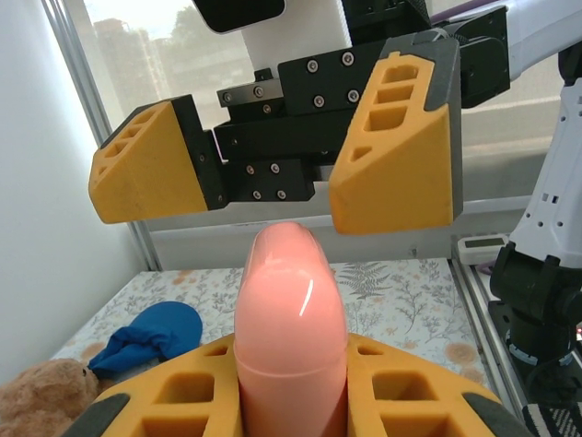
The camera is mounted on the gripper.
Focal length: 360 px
**Question:** I want to know how far pixel <550, 332> is from the camera. Use inches.
**Answer:** 16.3

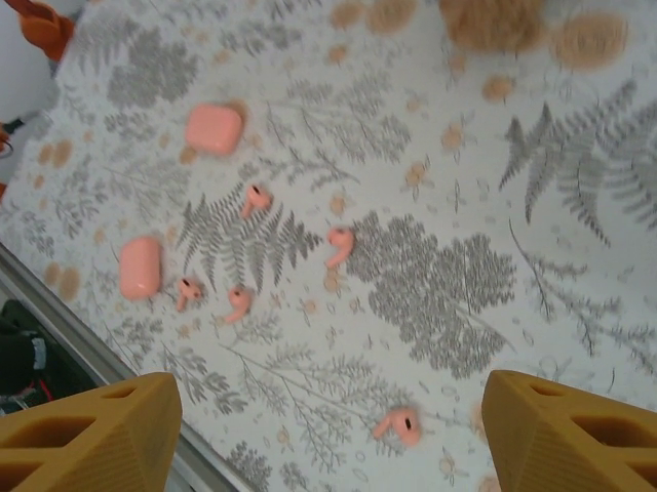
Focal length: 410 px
**Question:** I want to know how far pixel <442, 190> is from the camera. Use inches.
**Answer:** 10.8

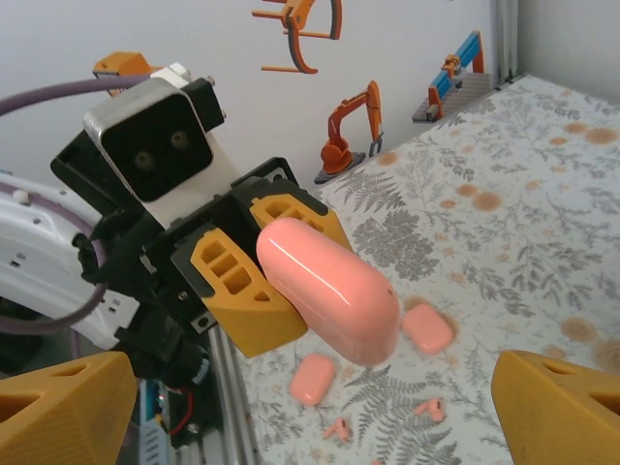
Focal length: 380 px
**Question:** I want to know how far pixel <482, 51> is from the camera. Use inches.
**Answer:** 30.5

